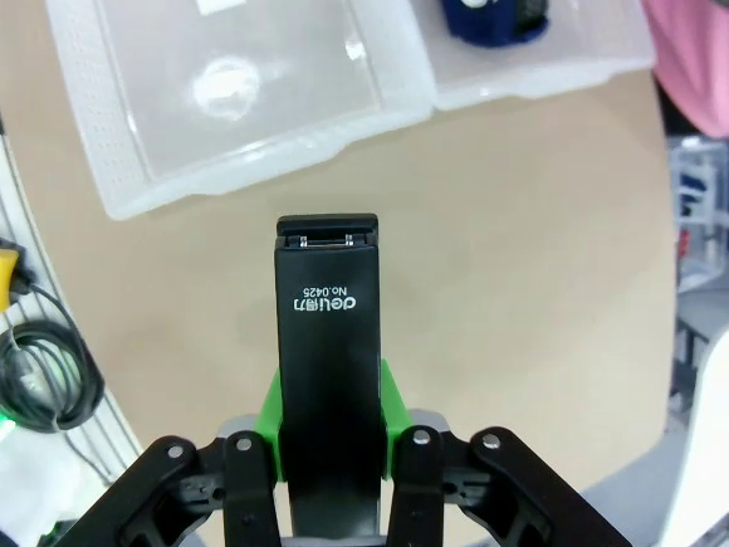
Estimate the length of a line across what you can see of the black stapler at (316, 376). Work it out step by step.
Actual size ≈ 2.5 cm
Opposite edges: (280, 377), (381, 375)
Size in the image = √((381 − 280)² + (377 − 375)²) = 101 px
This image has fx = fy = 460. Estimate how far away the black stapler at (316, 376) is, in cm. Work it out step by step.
Distance from the camera = focal length × actual size ÷ size in the image = 460 × 2.5 ÷ 101 = 11.4 cm
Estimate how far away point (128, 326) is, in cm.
35.8
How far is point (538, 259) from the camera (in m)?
0.386
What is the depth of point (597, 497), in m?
1.629
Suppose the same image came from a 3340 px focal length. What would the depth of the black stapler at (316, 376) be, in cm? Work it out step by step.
Distance from the camera = focal length × actual size ÷ size in the image = 3340 × 2.5 ÷ 101 = 82.7 cm
